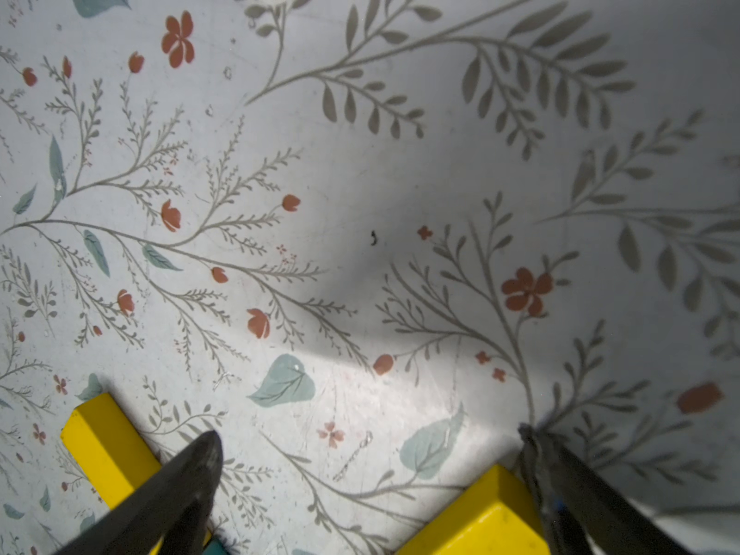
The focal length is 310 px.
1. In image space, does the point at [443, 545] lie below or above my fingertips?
Below.
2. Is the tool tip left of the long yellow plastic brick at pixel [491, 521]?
Yep.
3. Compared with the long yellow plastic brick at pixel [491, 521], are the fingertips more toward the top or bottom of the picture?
Top.
